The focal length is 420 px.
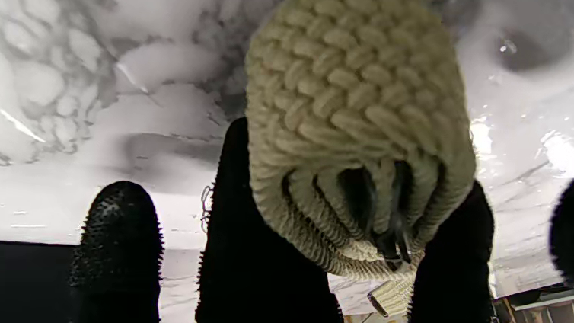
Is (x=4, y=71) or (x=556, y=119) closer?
(x=4, y=71)

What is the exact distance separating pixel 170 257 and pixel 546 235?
303 millimetres

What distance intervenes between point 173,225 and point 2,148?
78 mm

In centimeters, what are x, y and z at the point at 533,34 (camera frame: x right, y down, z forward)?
(6.0, -3.1, 9.9)

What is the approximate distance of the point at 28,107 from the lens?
0.098 meters

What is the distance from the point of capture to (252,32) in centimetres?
8.7

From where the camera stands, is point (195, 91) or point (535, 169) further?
point (535, 169)

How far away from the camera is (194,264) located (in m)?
0.237

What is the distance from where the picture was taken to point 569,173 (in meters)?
0.198

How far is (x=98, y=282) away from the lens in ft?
0.326

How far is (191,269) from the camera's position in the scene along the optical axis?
24.8cm

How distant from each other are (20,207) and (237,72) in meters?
0.095

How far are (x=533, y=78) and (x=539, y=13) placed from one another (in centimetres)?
2.9

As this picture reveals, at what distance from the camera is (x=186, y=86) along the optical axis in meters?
0.099

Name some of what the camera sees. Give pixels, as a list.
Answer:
- tight coil [359,125]

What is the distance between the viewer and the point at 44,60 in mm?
86

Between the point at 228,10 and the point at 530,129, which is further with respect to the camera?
the point at 530,129

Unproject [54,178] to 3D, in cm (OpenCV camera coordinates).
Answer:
(-6.9, 0.5, 12.8)
